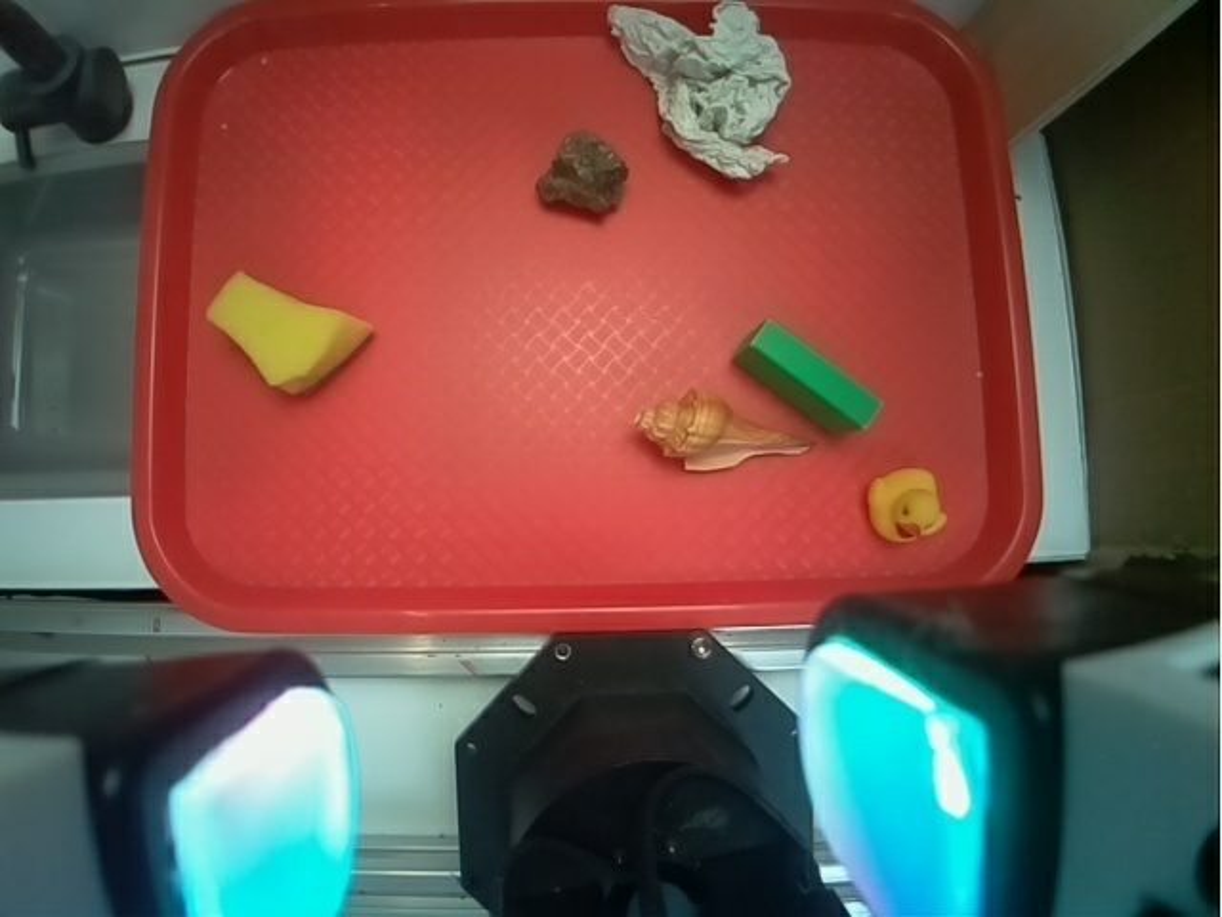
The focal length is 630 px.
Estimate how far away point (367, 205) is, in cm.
29.3
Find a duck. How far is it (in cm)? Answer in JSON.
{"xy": [907, 505], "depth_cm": 26.8}
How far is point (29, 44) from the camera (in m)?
0.243
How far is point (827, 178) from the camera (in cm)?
29.7
